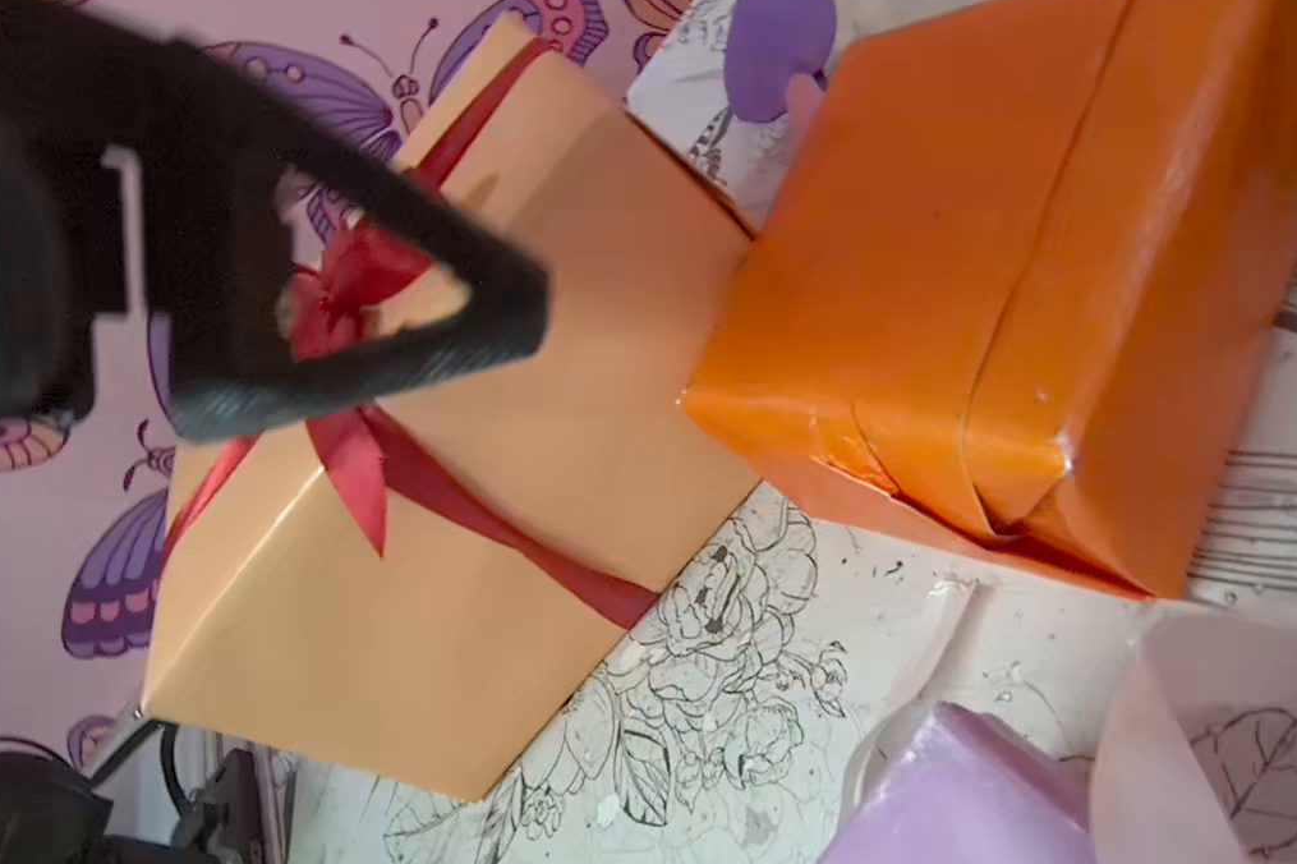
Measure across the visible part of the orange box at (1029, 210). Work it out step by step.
Physical size ≈ 14.2 cm
Endpoints: (813, 130), (1280, 304)
Size in pixels = sqrt((1280 - 813)^2 + (304 - 130)^2) = 498 px
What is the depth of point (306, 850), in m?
0.442
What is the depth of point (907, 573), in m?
0.282
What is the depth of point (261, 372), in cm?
16.0
